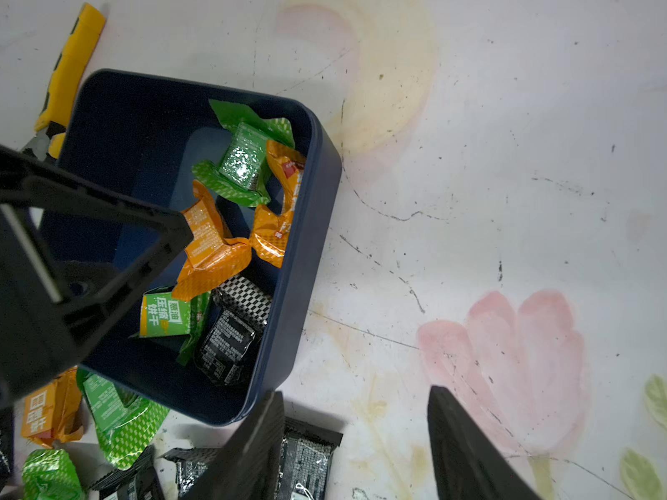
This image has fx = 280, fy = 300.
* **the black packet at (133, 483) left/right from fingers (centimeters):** left: 17
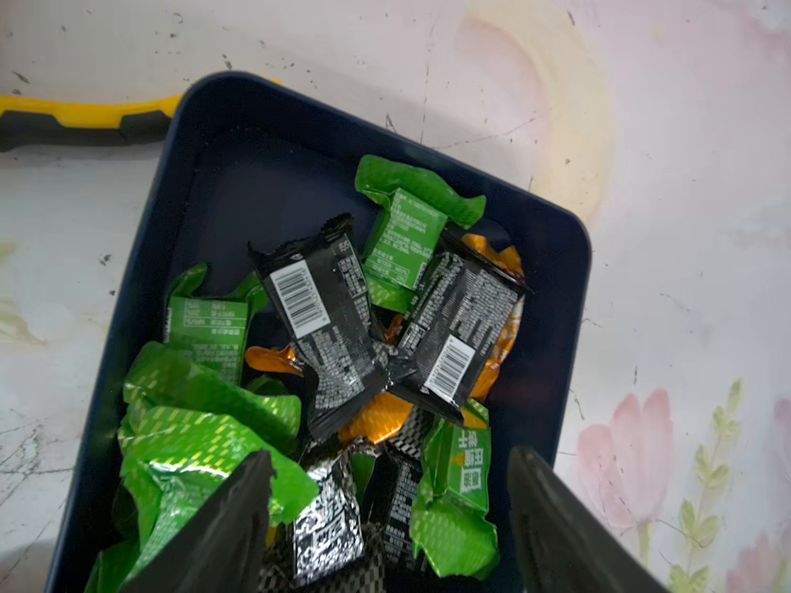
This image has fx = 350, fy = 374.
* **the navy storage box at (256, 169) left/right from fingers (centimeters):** left: 6
